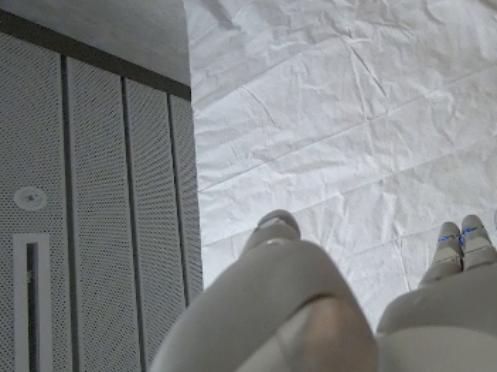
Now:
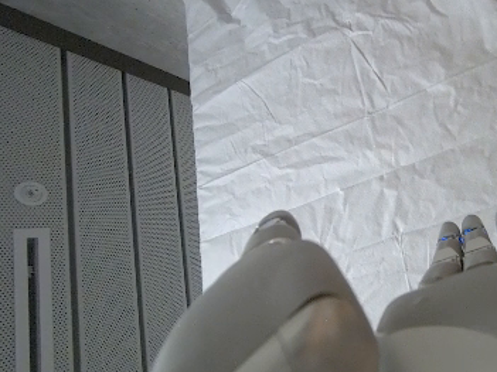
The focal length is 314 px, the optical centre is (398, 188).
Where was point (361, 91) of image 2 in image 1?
[361, 97]
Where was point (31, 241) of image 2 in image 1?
[31, 246]
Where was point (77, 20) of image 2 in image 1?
[77, 26]
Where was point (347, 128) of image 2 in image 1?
[347, 133]
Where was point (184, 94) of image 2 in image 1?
[185, 99]
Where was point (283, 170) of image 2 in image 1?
[284, 174]
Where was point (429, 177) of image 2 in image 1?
[428, 181]
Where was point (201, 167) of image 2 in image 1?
[202, 172]
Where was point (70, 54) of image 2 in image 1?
[70, 60]
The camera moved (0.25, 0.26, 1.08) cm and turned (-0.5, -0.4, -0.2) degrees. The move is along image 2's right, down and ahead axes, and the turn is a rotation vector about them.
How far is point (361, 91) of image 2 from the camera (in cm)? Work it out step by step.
Match in image 1: (361, 97)
Lens distortion: small, but non-square pixels can throw off triangulation
Depth by eye ≈ 64.7 cm
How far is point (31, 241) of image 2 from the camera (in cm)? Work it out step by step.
Match in image 1: (31, 246)
Lens distortion: small
Corrected for the turn = (31, 246) rotated by (0.5, 0.4, 0.2) degrees = (37, 241)
Parallax in x = 37 - 31 = 6 px, too small to triangulate
Depth by eye ≈ 99.3 cm
